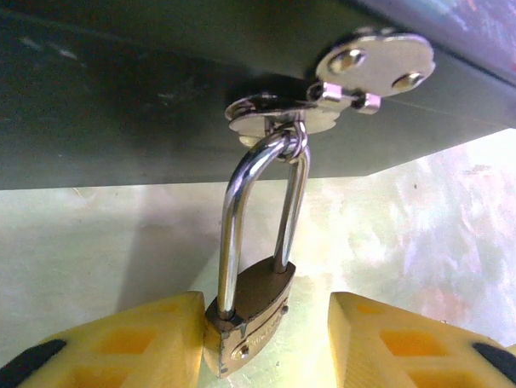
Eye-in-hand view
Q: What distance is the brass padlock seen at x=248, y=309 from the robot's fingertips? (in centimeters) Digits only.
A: 1.1
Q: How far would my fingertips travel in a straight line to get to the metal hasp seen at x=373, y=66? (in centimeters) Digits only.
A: 6.9
